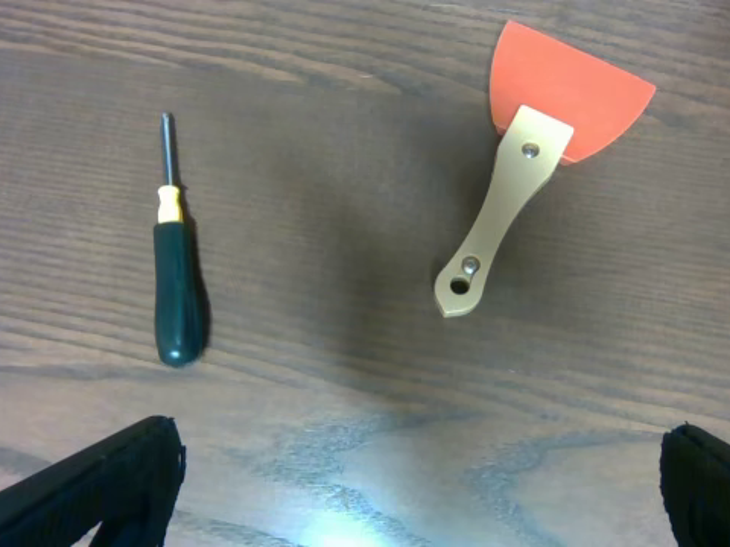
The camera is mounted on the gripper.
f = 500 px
Query: Suppose the arm on whichever side of the frame is closer handles the scraper. Is that the right-side arm?
Result: yes
Query: Would the scraper sit on the right once the photo is rotated through 180 degrees?
Result: no
